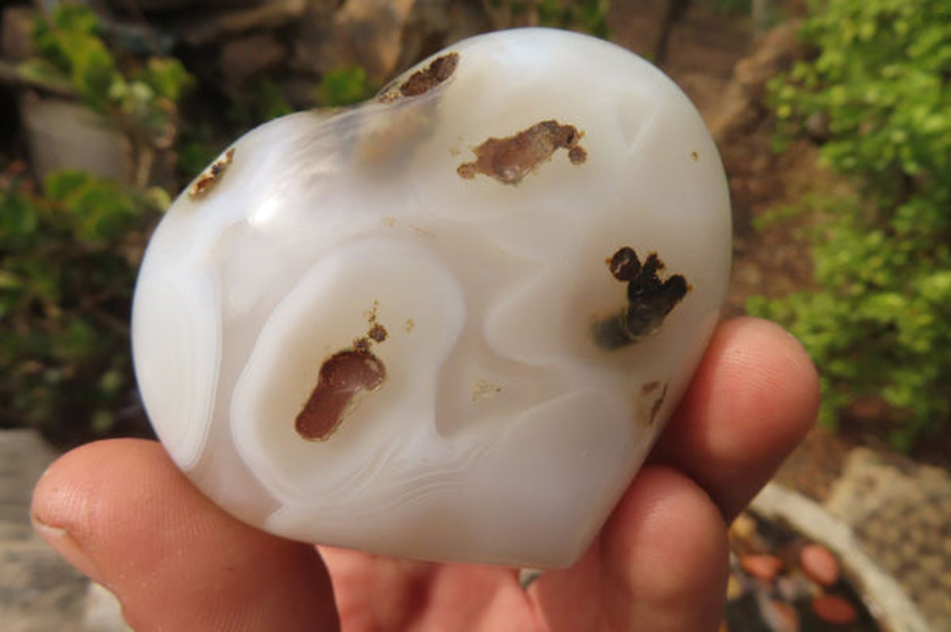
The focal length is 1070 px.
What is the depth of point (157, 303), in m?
0.130
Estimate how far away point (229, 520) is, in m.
0.136
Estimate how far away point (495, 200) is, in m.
0.126
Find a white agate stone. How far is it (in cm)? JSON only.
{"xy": [443, 304], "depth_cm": 12.5}
